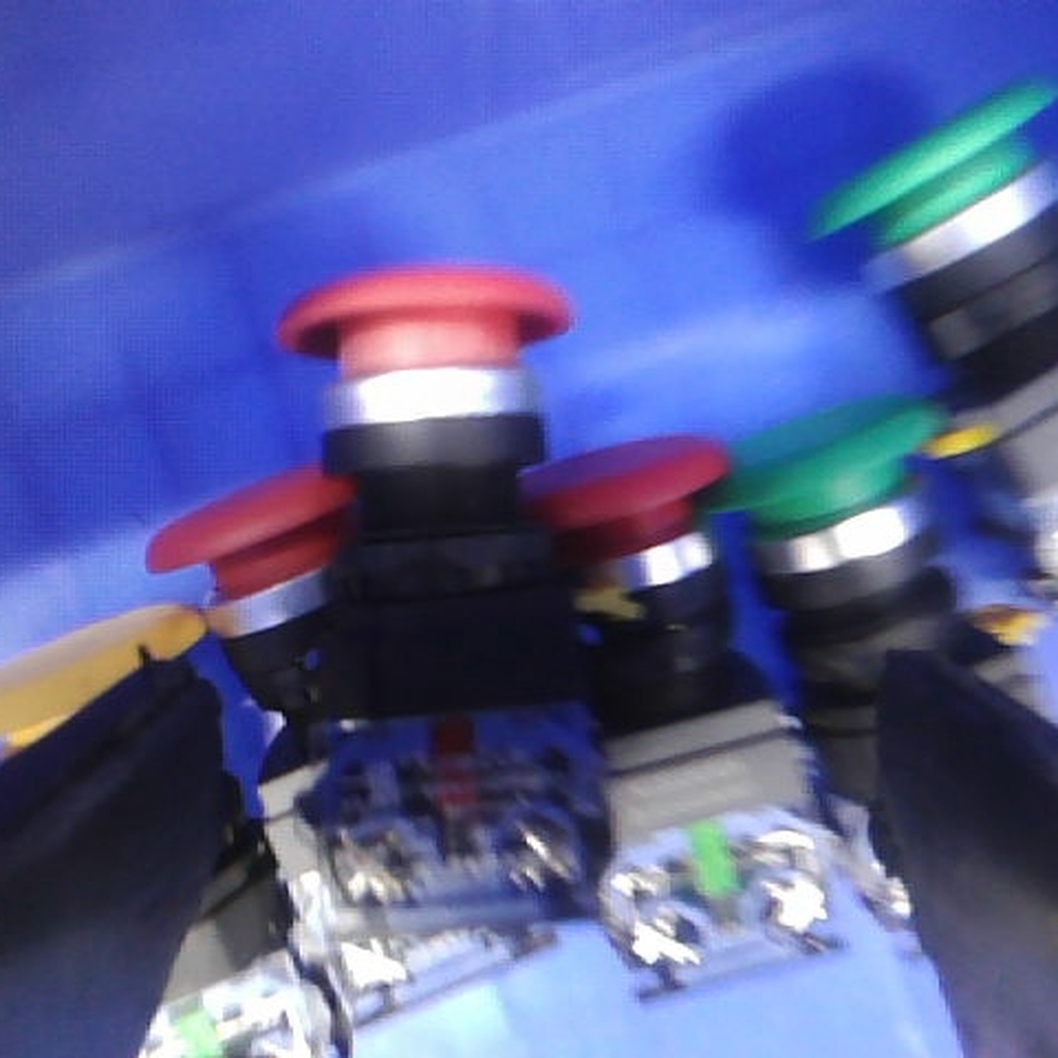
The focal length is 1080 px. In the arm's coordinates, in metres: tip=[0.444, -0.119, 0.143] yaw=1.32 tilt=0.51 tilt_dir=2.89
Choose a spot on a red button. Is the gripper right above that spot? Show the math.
Red button: at (613, 501)
Going straight down, the gripper lands at: (531, 792)
Error right in the image ≈ 0.010 m
Error up in the image ≈ 0.034 m
Image right, in the arm's axes = (cos(yaw), sin(yaw)) = (cos(1.32), sin(1.32)) = (0.248, 0.969)
Image up, in the arm's axes = (-sin(yaw), cos(yaw)) = (-0.969, 0.248)
Move = error right × image right + error up × image up = 0.010 × (0.248, 0.969) + 0.034 × (-0.969, 0.248) = (-0.030, 0.018) m
New position = tip + move = (0.444, -0.119) + (-0.030, 0.018) = (0.414, -0.101) m
Length of the move = √((-0.030)² + 0.018²) = 0.035 m
Lined up (within 0.02 m)? 0.035 ≥ 0.02, so no
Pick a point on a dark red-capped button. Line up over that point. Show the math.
Dark red-capped button: at (281, 527)
Going straight down, the gripper lands at: (531, 792)
Error right in the image ≈ -0.032 m
Error up in the image ≈ 0.029 m
Image right, in the arm's axes = (cos(yaw), sin(yaw)) = (cos(1.32), sin(1.32)) = (0.248, 0.969)
Image up, in the arm's axes = (-sin(yaw), cos(yaw)) = (-0.969, 0.248)
Move = error right × image right + error up × image up = -0.032 × (0.248, 0.969) + 0.029 × (-0.969, 0.248) = (-0.036, -0.024) m
New position = tip + move = (0.444, -0.119) + (-0.036, -0.024) = (0.408, -0.143) m
Length of the move = √((-0.036)² + (-0.024)²) = 0.043 m
Lined up before moving (within 0.02 m)? 0.043 ≥ 0.02, so no
